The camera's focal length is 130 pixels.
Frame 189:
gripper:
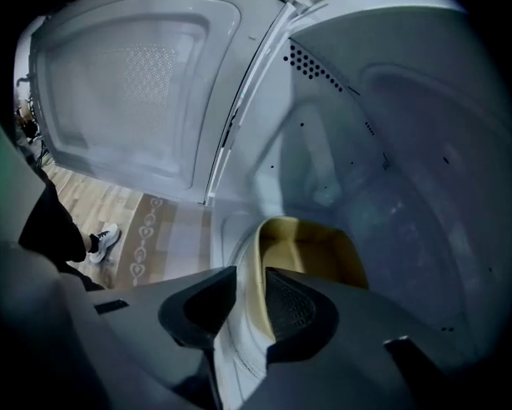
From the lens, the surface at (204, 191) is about 16cm away.
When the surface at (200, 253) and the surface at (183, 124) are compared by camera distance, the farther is the surface at (200, 253).
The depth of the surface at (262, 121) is 10cm.
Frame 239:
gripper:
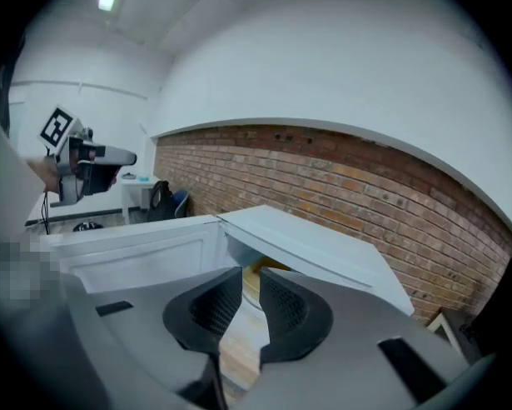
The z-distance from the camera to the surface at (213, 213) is 108cm.
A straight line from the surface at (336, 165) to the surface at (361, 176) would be 14cm long.
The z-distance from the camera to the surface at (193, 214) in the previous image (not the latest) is 18cm.
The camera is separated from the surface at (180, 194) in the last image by 124cm.
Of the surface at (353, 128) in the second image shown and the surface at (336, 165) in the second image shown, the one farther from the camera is the surface at (336, 165) in the second image shown.
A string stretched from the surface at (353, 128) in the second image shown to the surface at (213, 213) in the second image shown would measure 112cm.
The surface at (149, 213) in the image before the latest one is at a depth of 15cm.
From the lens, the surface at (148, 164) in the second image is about 177cm away.
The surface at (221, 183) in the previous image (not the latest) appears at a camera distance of 16cm.
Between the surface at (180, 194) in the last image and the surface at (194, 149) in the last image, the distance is 49cm.
